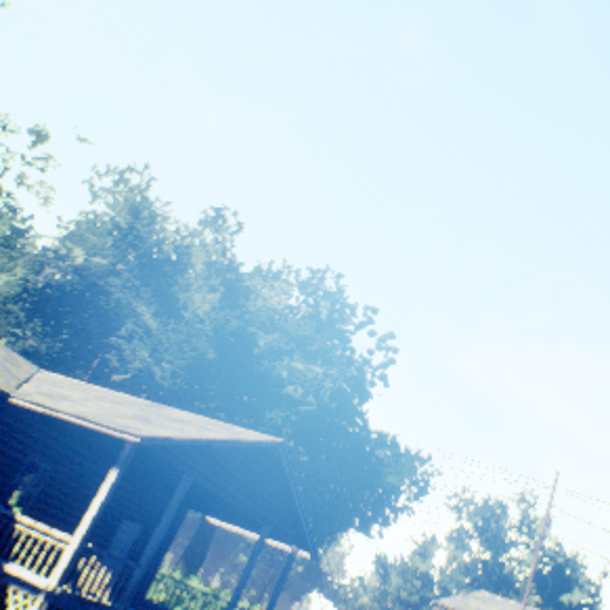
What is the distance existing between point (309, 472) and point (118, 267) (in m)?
28.7

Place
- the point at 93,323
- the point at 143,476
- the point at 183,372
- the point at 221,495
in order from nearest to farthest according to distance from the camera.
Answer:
1. the point at 221,495
2. the point at 143,476
3. the point at 183,372
4. the point at 93,323

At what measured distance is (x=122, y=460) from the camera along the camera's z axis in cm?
1616

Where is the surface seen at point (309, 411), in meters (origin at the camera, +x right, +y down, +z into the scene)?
(0.82, 10.71, 66.34)

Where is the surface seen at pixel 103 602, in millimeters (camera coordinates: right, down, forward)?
(-4523, 6932, 16119)

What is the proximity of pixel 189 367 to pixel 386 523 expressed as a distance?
25.6 meters

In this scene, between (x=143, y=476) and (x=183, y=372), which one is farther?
(x=183, y=372)

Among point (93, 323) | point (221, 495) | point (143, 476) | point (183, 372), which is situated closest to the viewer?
point (221, 495)

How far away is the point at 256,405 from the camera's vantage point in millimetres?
67282

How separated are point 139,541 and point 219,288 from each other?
47.6 metres

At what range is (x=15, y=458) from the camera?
1977 cm

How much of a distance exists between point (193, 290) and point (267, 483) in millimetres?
45524

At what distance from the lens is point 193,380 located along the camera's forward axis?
6950 cm

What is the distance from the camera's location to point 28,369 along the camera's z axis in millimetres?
23714

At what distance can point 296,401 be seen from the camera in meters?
66.5

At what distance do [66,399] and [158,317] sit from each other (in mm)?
57075

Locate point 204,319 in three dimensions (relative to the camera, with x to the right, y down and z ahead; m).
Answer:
(-10.09, 1.76, 72.88)

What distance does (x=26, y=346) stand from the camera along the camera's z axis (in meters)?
67.9

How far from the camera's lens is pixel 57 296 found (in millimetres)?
69958

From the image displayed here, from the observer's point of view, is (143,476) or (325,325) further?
(325,325)

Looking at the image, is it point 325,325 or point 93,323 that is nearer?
point 325,325

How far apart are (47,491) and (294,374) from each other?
150 ft

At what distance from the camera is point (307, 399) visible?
212ft
